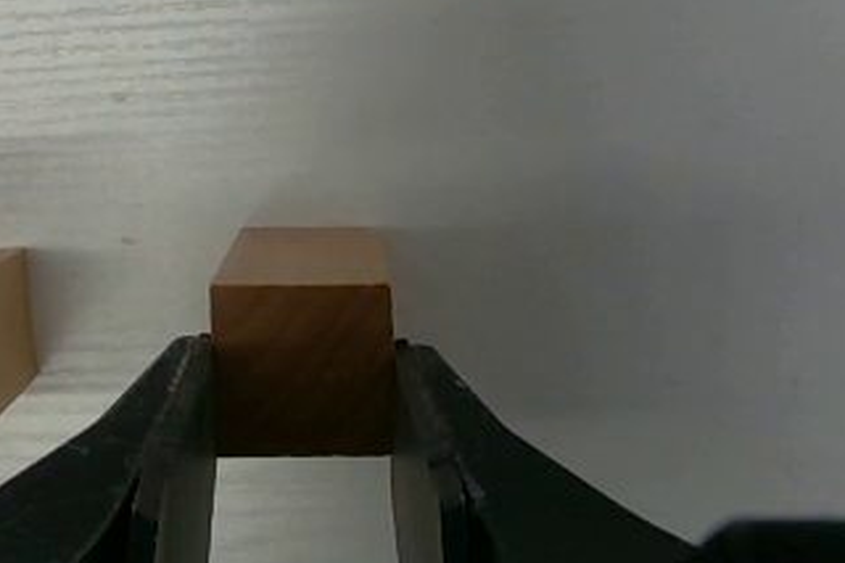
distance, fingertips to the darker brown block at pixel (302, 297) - 1.4 centimetres
